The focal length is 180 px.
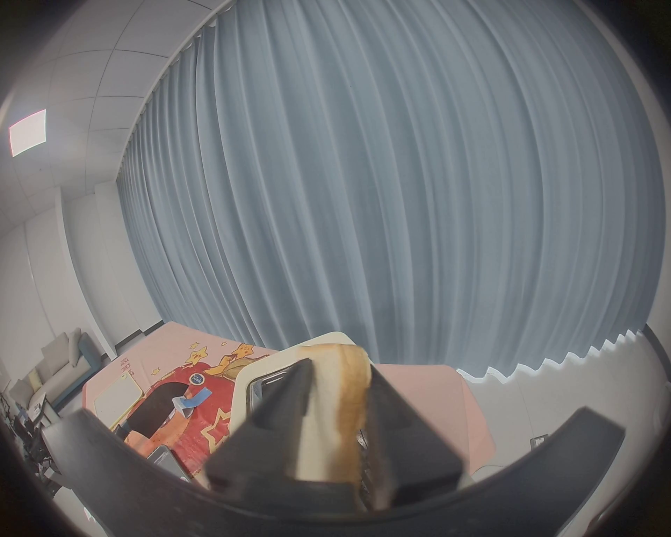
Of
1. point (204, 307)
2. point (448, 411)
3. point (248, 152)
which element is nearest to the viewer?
point (448, 411)

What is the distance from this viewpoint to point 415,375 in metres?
0.266

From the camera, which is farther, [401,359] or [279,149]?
[401,359]

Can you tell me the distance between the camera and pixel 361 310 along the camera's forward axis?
0.875 meters

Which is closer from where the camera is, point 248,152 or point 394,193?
point 394,193

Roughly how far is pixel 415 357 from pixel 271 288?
0.904m

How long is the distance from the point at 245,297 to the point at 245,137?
92.6 centimetres

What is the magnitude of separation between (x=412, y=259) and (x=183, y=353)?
88.9cm

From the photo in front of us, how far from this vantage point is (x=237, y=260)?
1022 mm

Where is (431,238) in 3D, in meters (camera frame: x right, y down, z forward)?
(0.380, -0.120, 0.664)

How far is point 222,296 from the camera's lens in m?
1.250

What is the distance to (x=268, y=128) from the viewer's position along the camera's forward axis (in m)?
0.677

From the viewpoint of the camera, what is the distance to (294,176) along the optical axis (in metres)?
0.727

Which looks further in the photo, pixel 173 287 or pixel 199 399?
pixel 173 287

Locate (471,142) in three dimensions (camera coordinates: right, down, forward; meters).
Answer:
(0.480, -0.446, 0.466)

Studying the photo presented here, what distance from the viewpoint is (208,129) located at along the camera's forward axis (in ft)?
2.513

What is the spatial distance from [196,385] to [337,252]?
68.3cm

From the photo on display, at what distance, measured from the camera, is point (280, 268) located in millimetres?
1004

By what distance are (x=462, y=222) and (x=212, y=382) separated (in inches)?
35.83

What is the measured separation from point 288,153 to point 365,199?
39.7 cm

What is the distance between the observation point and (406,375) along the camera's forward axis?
27.3cm

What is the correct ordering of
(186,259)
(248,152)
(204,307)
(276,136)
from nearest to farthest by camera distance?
(276,136) → (248,152) → (186,259) → (204,307)

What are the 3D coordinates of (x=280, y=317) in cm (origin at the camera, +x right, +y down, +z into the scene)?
(-34.8, 31.1, 110.5)
